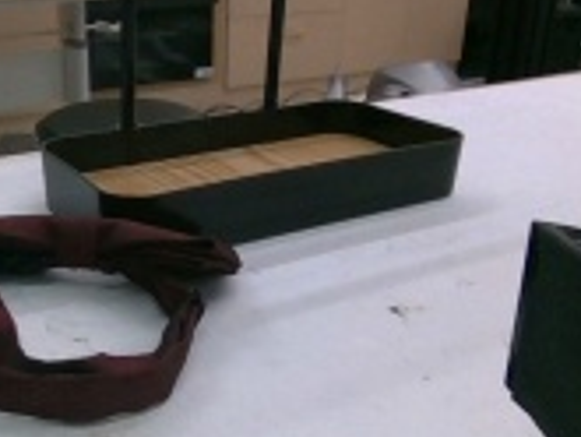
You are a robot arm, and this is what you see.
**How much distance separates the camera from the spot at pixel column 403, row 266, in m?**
Close to 0.327 m.

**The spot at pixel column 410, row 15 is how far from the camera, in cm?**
The camera is 314.5 cm from the spot at pixel column 410, row 15.

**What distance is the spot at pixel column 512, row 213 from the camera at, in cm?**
Close to 39.4 cm.

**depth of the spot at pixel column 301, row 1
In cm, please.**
Close to 282.1 cm.

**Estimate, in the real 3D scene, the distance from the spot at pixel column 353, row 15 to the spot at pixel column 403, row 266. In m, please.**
Approximately 2.768 m.

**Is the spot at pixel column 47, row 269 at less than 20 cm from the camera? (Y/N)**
N

